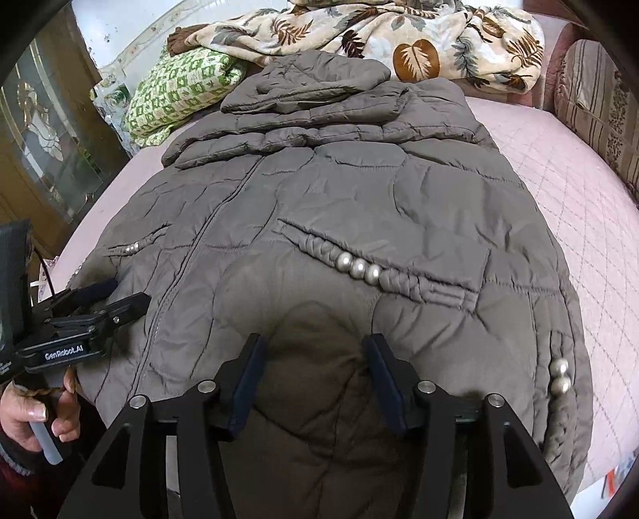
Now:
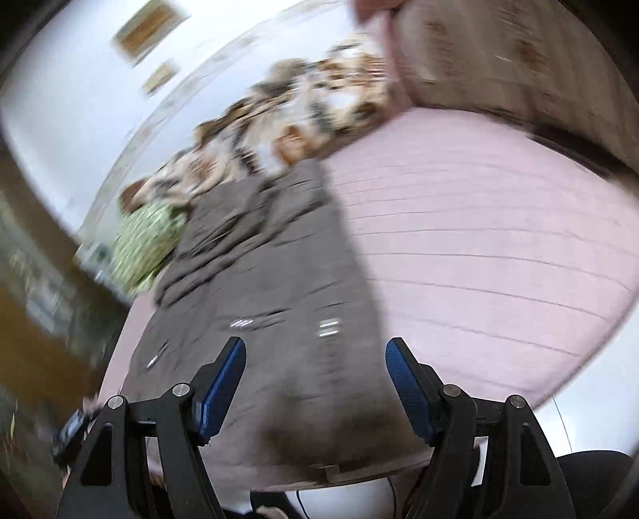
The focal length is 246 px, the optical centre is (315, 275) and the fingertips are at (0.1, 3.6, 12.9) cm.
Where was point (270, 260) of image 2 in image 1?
[415, 173]
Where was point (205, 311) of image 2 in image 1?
[254, 201]
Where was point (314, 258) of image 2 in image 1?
[512, 216]
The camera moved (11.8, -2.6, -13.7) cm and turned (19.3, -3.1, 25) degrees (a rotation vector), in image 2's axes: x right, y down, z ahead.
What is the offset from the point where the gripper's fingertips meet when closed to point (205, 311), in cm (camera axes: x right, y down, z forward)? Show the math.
Match in image 1: (254, 201)
Lens distortion: too large to triangulate
Depth by eye: about 33.2 cm
Right of the camera: about -16.1 cm
Down from the camera: about 5.3 cm
Offset = (right, down, depth) - fingertips = (-16.1, 5.3, 33.2) - (0.1, 3.6, 12.9) = (-16.2, 1.7, 20.3) cm
Would closing now pinch that exact spot? no
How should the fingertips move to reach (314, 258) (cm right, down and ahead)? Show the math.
Match in image 1: (512, 216)
Lens distortion: too large to triangulate
Depth by eye: about 25.8 cm
Right of the camera = (x - centre x) * depth / focal length = (314 - 315) * 25.8 / 246 = -0.1 cm
Down from the camera = (y - centre y) * depth / focal length = (258 - 275) * 25.8 / 246 = -1.8 cm
Offset = (right, down, depth) - fingertips = (-0.1, -1.8, 25.8) - (0.1, 3.6, 12.9) = (-0.2, -5.4, 12.9) cm
Would closing now pinch that exact spot? no
